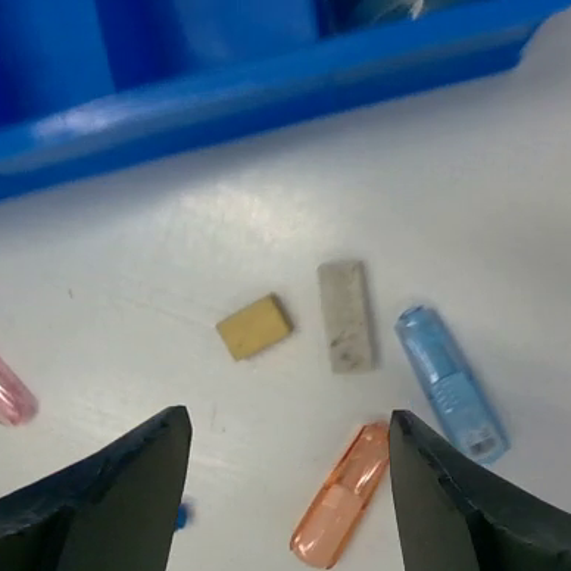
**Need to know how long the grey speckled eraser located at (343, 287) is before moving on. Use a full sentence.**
Based on the photo, the length of the grey speckled eraser located at (343, 287) is estimated at 0.056 m.

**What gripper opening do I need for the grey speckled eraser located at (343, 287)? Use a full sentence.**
The span of the grey speckled eraser located at (343, 287) from edge to edge is 0.021 m.

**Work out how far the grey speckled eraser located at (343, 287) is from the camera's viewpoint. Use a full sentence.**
From where the picture was taken, the grey speckled eraser located at (343, 287) is about 0.287 m away.

